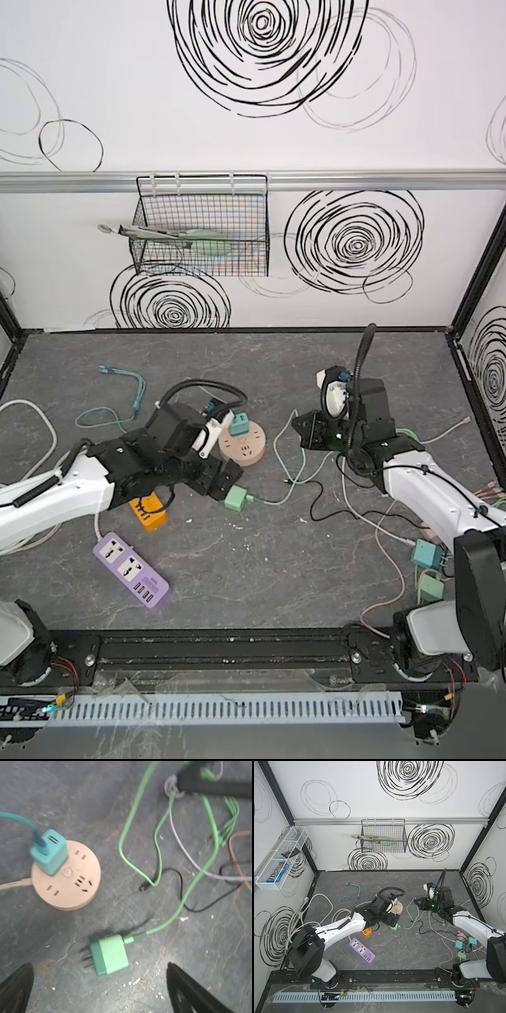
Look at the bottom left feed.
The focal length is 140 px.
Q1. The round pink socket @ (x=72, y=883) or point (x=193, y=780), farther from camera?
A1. The round pink socket @ (x=72, y=883) is the more distant one.

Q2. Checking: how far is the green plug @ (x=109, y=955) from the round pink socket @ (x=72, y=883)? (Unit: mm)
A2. About 107 millimeters.

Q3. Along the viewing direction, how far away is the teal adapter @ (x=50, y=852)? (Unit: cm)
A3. 15.3 centimeters, roughly.

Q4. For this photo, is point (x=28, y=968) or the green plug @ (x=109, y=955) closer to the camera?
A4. It's point (x=28, y=968).

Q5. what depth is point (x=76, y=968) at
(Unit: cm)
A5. About 19.4 centimeters from the camera.

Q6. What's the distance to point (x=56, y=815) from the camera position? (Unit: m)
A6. Roughly 0.248 meters.

